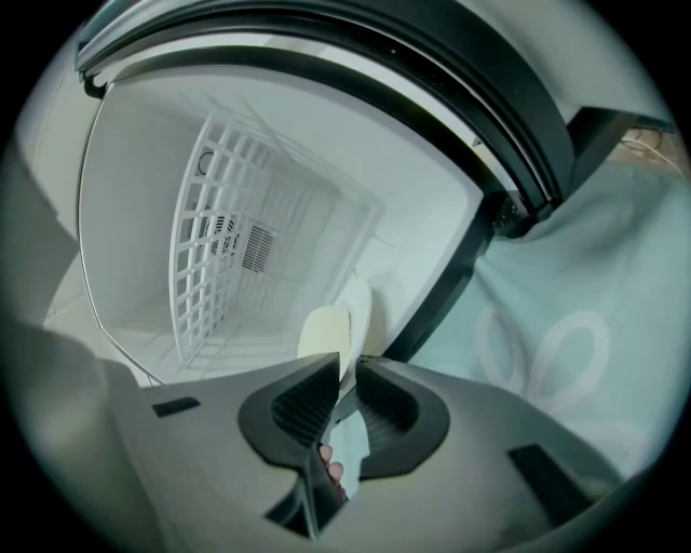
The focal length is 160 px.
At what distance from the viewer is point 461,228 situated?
0.091 metres

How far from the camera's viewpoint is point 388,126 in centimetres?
7.1

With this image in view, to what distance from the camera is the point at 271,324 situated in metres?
0.347

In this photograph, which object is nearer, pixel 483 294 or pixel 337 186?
pixel 483 294

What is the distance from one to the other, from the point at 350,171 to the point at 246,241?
232 millimetres

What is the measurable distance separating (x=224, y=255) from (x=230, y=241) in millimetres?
24

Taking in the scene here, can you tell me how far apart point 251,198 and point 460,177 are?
27.3cm

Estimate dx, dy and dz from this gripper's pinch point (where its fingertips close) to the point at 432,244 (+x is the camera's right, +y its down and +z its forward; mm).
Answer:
(69, -74, 2)

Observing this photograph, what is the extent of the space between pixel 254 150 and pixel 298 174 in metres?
0.089

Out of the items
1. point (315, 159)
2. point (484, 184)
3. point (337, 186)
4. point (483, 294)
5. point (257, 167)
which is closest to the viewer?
point (484, 184)

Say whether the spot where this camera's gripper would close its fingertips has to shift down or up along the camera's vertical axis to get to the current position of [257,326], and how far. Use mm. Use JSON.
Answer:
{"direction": "down", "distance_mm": 66}

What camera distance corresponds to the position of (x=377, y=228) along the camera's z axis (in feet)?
0.747

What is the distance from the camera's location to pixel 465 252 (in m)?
0.098

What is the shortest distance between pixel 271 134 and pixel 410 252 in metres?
0.183

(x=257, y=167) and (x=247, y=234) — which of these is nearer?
(x=257, y=167)

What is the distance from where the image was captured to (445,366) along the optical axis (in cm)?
11.4

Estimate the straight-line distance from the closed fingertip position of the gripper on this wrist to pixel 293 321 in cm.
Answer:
27.1

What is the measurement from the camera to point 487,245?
102 mm

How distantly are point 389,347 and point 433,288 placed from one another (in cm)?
5.7

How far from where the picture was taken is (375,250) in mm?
206

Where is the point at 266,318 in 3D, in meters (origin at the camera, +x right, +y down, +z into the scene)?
(-0.182, 0.099, 0.341)

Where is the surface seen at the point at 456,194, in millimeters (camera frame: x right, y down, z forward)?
(73, -53, 91)

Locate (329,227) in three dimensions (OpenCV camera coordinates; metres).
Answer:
(-0.030, -0.084, 0.282)

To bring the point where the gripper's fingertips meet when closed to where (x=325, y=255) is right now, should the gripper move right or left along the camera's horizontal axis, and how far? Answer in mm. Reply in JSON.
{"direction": "left", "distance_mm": 32}

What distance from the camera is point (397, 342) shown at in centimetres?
12.1

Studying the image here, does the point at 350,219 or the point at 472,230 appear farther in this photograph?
the point at 350,219

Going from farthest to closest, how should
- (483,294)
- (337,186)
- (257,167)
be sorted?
(337,186) > (257,167) > (483,294)
